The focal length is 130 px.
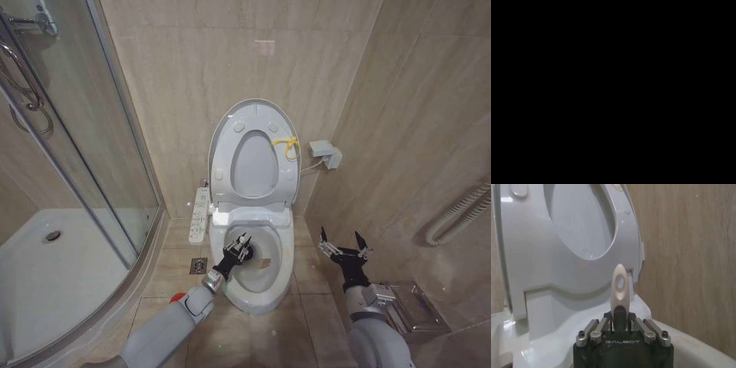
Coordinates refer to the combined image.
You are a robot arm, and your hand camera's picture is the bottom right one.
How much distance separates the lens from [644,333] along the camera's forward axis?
12.3cm

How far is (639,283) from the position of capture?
0.830m

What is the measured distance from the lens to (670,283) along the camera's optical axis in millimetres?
662

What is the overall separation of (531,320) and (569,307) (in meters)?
0.088

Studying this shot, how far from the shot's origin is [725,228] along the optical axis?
0.472m

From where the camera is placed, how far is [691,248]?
571 millimetres

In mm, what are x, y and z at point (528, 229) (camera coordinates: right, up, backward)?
(-170, 71, -244)

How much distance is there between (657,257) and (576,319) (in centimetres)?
54.3

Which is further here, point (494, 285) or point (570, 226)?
point (494, 285)

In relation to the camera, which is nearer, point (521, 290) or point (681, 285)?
point (521, 290)

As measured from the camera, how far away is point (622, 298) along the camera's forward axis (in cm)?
16.3

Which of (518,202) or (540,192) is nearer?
(518,202)

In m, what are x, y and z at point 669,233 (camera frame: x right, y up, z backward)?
(0.284, 0.172, -0.651)

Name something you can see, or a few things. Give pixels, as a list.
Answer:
- toilet brush (619, 285)

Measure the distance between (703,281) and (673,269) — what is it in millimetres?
138

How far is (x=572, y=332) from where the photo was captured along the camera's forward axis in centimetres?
30.1

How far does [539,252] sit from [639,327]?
8.99 inches

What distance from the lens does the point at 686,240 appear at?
23.11 inches
